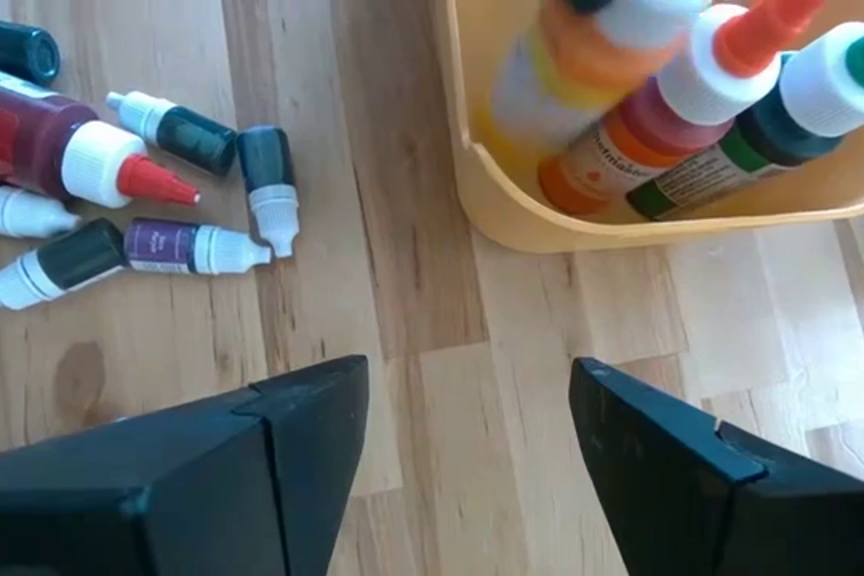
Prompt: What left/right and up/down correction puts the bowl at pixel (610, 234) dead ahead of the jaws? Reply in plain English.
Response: It needs 1.6 inches right and 0.8 inches up.

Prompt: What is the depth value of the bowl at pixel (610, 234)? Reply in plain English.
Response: About 5.6 inches.

